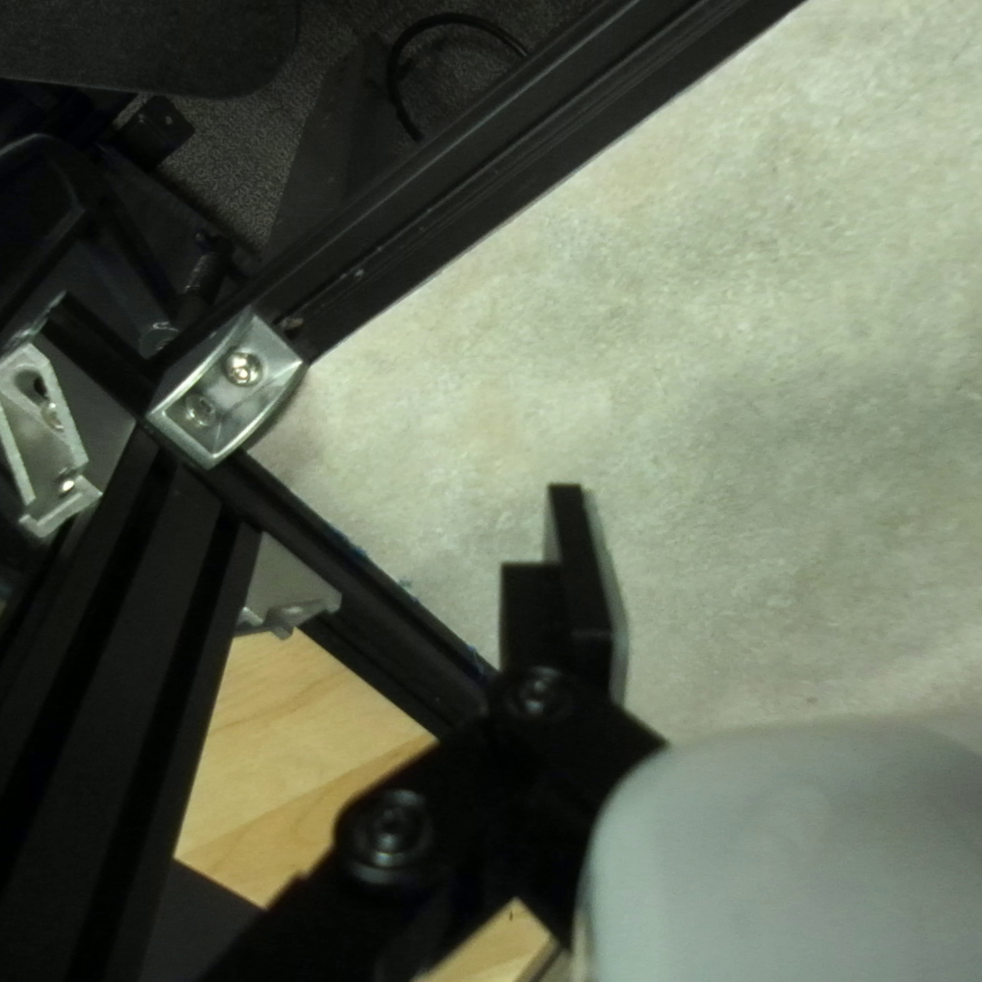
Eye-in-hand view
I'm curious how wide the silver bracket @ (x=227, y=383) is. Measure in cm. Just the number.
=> 2.3
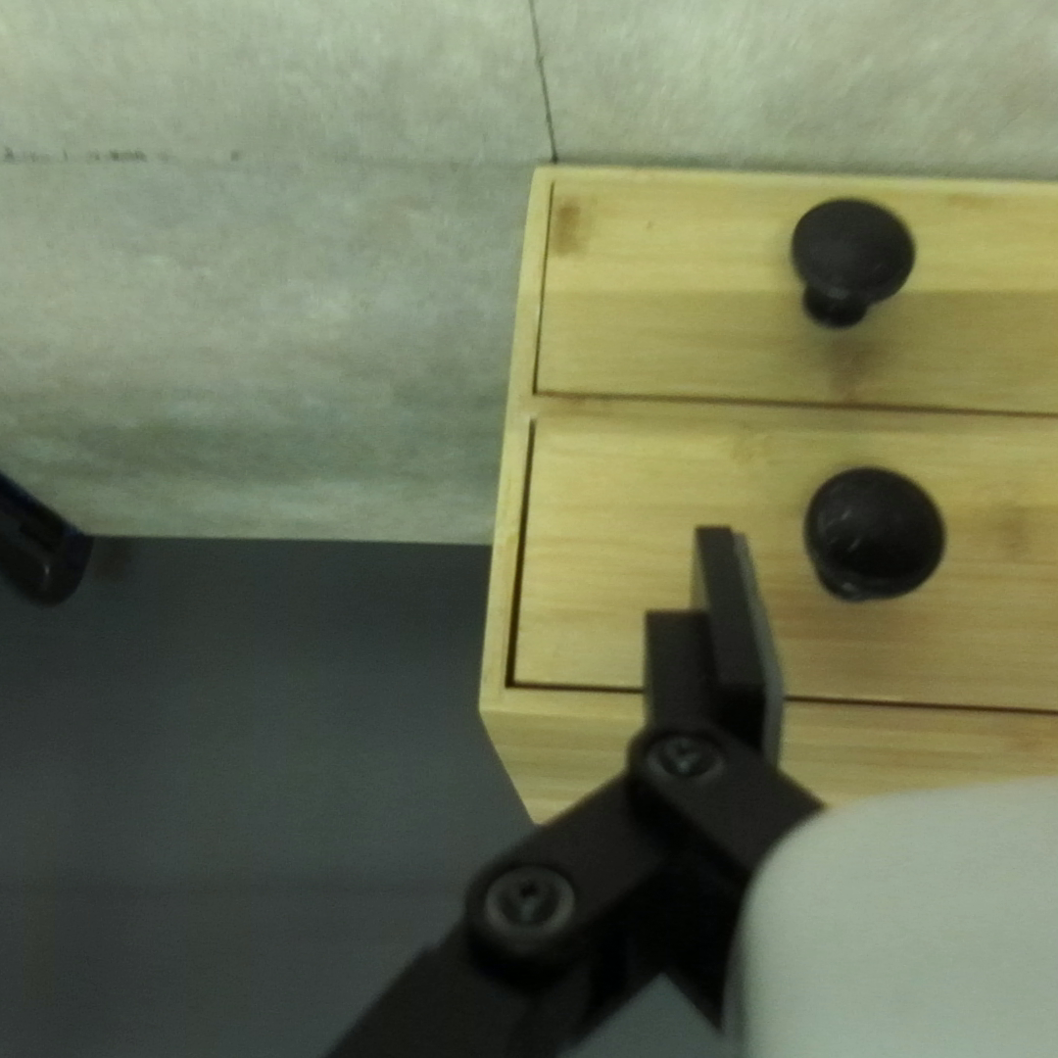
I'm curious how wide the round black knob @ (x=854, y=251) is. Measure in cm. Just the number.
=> 3.0
